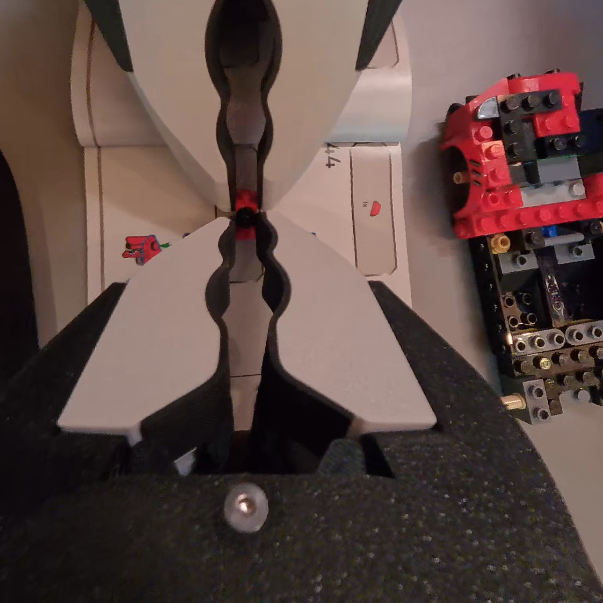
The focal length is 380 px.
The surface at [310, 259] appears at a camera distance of 10.3 cm.
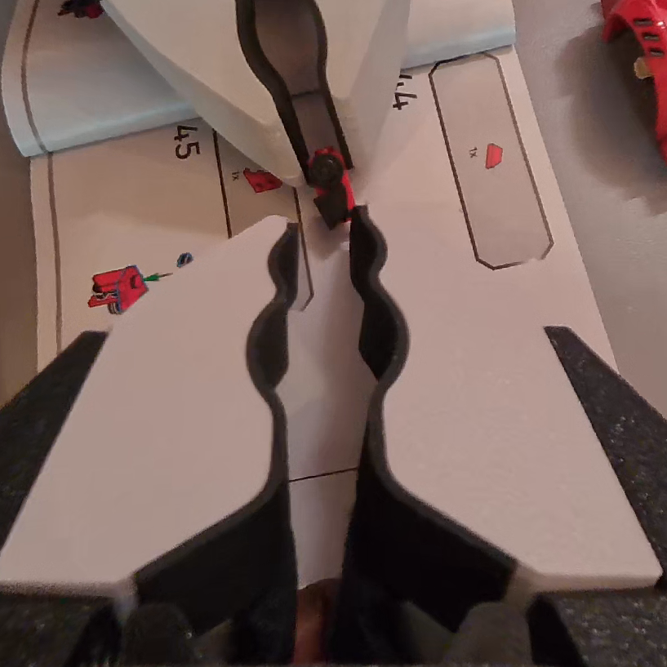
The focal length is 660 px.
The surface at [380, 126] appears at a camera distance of 14.2 cm.
